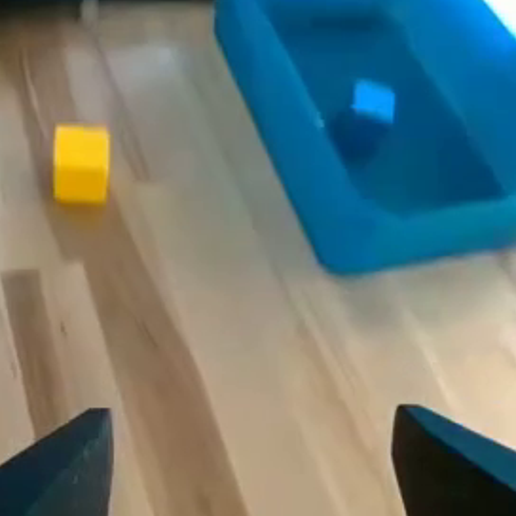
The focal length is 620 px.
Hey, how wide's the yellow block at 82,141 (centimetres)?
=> Around 3.0cm.
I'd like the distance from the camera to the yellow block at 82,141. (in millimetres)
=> Around 344mm.
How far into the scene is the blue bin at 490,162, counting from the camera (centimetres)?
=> Around 44.6cm.
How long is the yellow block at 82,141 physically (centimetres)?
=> Around 4.2cm.
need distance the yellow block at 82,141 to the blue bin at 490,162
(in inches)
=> Around 11.6in.
